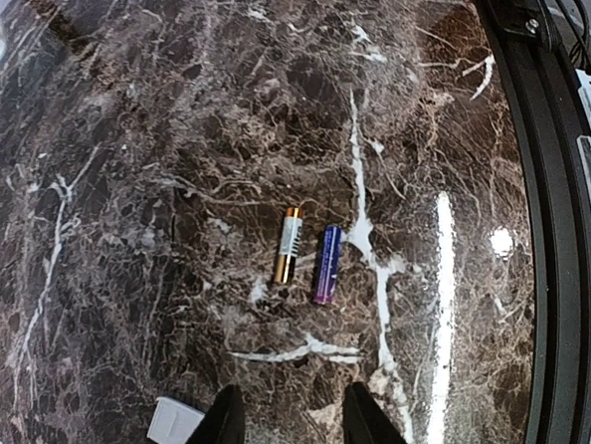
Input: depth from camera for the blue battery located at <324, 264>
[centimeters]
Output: The depth is 18.1 cm.
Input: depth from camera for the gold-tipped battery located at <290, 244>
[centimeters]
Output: The depth is 18.6 cm.
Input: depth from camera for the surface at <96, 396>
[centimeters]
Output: The depth is 18.0 cm.
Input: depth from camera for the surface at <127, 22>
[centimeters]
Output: The depth is 27.7 cm.
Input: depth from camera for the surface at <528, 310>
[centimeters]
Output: The depth is 16.8 cm.
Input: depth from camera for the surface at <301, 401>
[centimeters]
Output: The depth is 17.0 cm.
